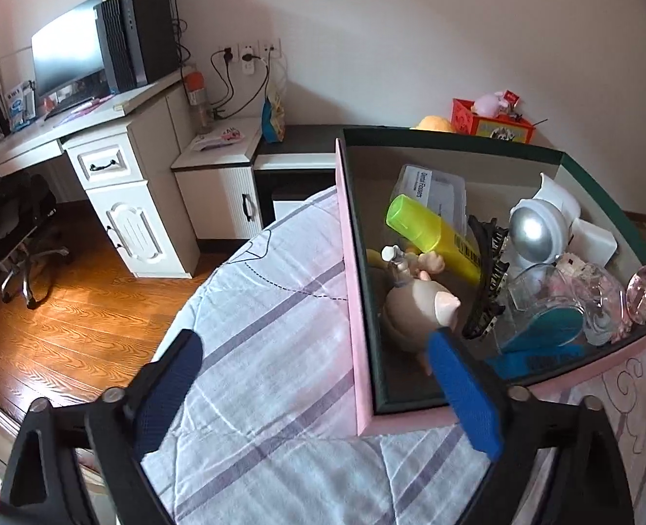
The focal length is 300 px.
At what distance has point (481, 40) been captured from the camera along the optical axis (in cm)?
86.4

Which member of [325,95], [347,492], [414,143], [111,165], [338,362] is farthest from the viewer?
[325,95]

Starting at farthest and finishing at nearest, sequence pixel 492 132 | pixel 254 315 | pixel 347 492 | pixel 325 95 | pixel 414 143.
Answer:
pixel 325 95, pixel 492 132, pixel 414 143, pixel 254 315, pixel 347 492

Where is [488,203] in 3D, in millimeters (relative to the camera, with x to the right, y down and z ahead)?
(167, -58, 264)

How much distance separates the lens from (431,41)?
90.2cm

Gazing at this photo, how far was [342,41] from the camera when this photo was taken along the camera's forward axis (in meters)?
0.929

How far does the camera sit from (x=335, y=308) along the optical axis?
0.189 metres

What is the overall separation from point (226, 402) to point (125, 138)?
0.837 meters

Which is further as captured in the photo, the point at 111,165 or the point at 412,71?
the point at 412,71

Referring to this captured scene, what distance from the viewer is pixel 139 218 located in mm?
885

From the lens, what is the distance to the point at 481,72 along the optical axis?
972 mm

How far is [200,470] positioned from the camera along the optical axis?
11.5cm

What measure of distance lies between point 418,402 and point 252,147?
101.3cm

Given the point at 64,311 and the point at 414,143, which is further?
the point at 64,311

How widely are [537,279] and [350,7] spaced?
3.902ft

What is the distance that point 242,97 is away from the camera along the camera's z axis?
3.523 ft

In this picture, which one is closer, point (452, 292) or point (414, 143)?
point (452, 292)

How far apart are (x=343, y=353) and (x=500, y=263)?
10.8 cm

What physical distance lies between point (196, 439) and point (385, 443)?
0.098 meters

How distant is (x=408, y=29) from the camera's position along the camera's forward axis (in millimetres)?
878

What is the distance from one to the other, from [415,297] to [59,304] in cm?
156.2

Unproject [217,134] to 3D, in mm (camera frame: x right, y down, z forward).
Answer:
(-401, -484, 1014)

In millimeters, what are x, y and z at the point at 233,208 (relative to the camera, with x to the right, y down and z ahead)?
(-330, -195, 1056)
